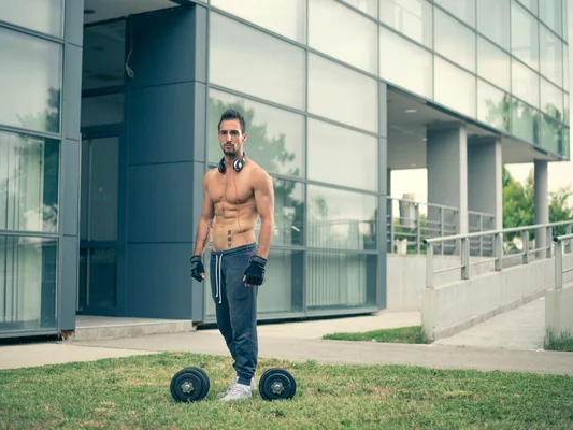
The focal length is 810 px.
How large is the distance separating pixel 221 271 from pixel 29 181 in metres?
5.41

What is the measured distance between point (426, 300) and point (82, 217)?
6.67 metres

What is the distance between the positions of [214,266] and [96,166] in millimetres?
8855

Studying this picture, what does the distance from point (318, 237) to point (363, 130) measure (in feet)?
10.1

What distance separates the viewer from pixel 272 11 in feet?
50.1

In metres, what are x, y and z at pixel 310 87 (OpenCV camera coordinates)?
(0.48, -2.58, 16.28)

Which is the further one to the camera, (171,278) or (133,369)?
(171,278)

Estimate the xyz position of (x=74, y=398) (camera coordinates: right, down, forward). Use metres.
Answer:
(-1.57, 1.36, 5.96)

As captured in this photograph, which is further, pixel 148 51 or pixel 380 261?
pixel 380 261

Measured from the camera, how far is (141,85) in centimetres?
1379

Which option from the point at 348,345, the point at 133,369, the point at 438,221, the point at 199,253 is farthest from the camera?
the point at 438,221

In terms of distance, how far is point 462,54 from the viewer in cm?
2280

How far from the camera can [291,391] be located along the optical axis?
5914 mm

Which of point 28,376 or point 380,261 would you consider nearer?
point 28,376

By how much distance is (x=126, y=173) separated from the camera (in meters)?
13.7

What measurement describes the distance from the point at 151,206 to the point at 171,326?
2.11 metres

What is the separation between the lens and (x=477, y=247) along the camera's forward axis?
1019 inches

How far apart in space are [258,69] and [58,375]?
8.76m

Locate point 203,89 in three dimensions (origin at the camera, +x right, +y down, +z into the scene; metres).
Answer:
(-1.37, -2.08, 13.34)

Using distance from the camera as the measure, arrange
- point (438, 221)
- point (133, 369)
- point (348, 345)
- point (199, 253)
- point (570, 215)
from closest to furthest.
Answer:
point (199, 253) → point (133, 369) → point (348, 345) → point (438, 221) → point (570, 215)

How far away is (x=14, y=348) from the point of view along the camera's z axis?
385 inches

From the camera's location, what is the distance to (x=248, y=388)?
599 centimetres

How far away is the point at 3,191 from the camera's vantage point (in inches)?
405
